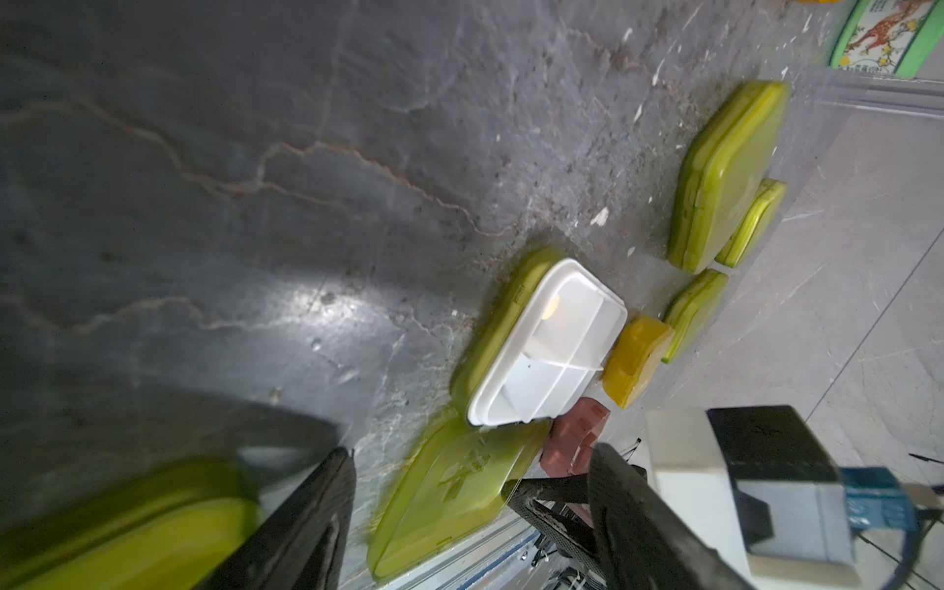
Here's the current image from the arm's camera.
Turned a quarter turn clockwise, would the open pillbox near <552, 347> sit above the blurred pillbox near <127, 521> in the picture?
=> no
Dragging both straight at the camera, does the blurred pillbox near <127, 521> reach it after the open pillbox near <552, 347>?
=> no
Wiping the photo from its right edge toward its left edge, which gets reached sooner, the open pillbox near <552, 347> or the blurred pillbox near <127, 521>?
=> the open pillbox
